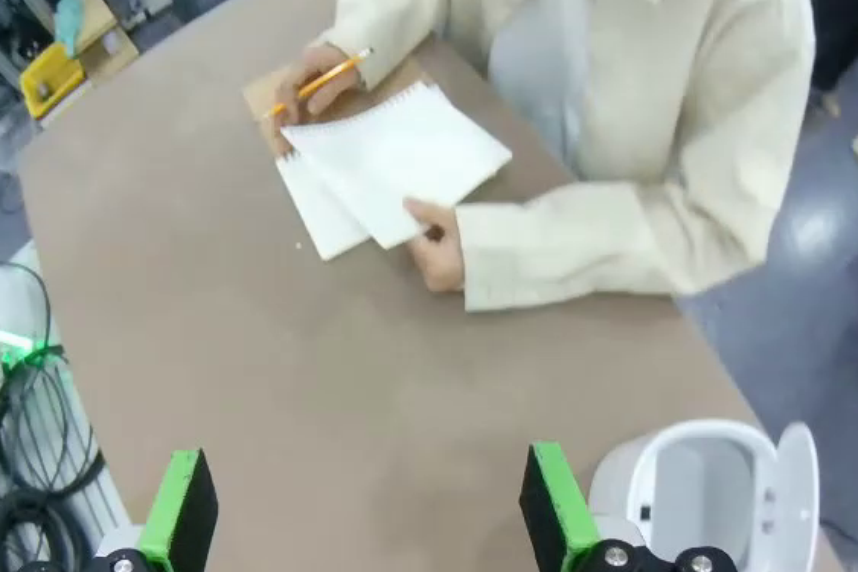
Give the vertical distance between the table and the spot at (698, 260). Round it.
5 centimetres
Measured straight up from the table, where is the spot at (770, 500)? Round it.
13 centimetres
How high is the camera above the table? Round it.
52 centimetres
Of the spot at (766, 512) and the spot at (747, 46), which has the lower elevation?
The spot at (766, 512)
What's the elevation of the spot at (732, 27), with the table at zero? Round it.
22 centimetres
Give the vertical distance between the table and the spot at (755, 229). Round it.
9 centimetres
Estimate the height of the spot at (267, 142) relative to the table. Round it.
0 centimetres
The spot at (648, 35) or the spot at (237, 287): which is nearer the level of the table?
The spot at (237, 287)
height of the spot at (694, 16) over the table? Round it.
21 centimetres
